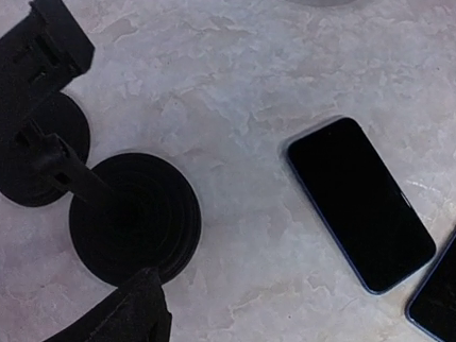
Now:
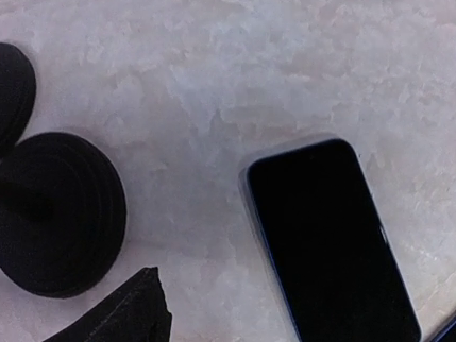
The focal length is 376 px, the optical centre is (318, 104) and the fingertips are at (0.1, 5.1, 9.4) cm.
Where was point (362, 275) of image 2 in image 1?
[385, 210]
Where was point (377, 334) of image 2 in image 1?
[406, 251]
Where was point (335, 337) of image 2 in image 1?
[377, 259]
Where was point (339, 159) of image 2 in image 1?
[350, 131]
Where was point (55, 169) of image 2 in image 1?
[134, 181]
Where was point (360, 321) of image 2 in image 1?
[392, 244]
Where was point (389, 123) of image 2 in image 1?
[377, 101]
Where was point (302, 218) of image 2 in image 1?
[334, 177]
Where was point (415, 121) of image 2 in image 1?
[395, 97]
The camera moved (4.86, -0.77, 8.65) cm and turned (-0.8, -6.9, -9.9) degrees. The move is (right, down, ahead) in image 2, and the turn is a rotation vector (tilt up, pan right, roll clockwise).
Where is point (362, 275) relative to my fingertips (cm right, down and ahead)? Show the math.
Match in image 1: (385, 210)
Lens distortion: too large to triangulate
Depth ~ 20.9 cm
Right of the camera ~ 2.6 cm
Down from the camera ~ 10.3 cm
Offset = (right, down, depth) - fingertips = (2.6, 10.3, 20.9) - (0.1, 5.1, 9.4) = (2.5, 5.2, 11.5) cm
Is that point where the fingertips would close? no
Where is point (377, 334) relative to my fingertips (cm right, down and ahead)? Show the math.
Match in image 1: (406, 251)
Lens distortion: too large to triangulate
Depth ~ 19.4 cm
Right of the camera ~ 3.5 cm
Down from the camera ~ 13.7 cm
Offset = (right, down, depth) - fingertips = (3.5, 13.7, 19.4) - (0.1, 5.1, 9.4) = (3.4, 8.6, 10.0) cm
Is that point where the fingertips would close? no
